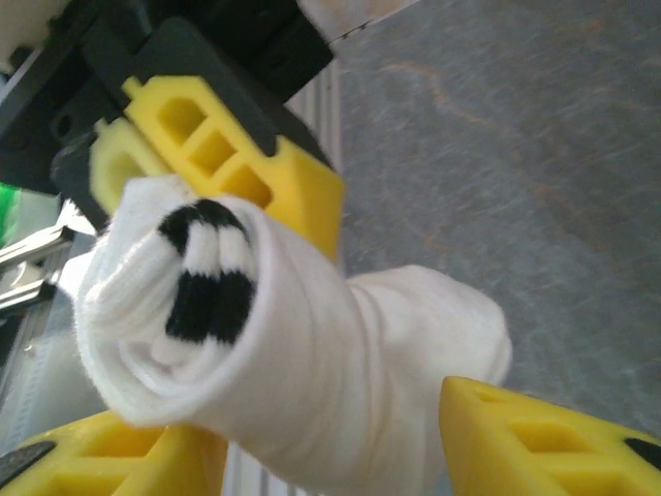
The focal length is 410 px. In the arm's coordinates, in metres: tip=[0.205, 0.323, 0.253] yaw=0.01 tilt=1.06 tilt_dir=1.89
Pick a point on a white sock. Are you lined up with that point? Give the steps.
White sock: pixel (320, 376)
Spot straight below the gripper: (336, 396)
Error right in the picture: about 0.010 m, ignoring height (the point only appears left of the landing spot because of the viewpoint)
Error up in the picture: about -0.001 m
Picture right, in the arm's axes = (cos(yaw), sin(yaw)) = (cos(0.01), sin(0.01)) = (1.000, 0.010)
Picture up, in the arm's axes = (-sin(yaw), cos(yaw)) = (-0.010, 1.000)
Move = error right * picture right + error up * picture up = 0.010 * (1.000, 0.010) + (-0.001) * (-0.010, 1.000) = (0.010, -0.001) m
Target = tip + move = (0.205, 0.323) + (0.010, -0.001) = (0.215, 0.322) m
Distance to move = sqrt(0.010^2 + (-0.001)^2) = 0.010 m
Lined up (within 0.02 m)? 0.010 < 0.02, so yes
